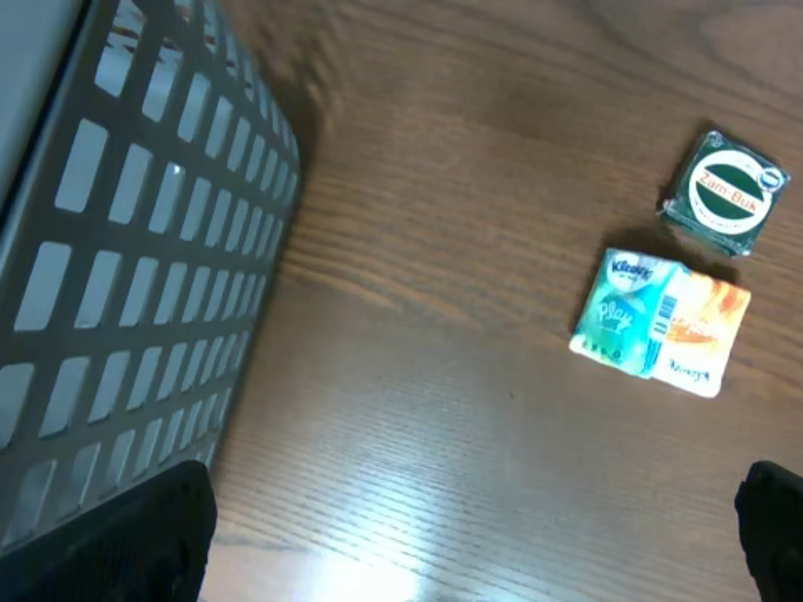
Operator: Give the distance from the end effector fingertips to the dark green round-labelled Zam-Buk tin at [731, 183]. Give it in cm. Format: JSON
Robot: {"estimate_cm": 33.5}
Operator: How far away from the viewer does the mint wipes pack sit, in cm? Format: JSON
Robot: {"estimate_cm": 34.0}
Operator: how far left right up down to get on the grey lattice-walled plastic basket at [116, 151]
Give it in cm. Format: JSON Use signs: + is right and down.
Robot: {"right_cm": -11.1, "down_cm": -4.0}
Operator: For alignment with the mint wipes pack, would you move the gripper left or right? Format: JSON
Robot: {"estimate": "right"}
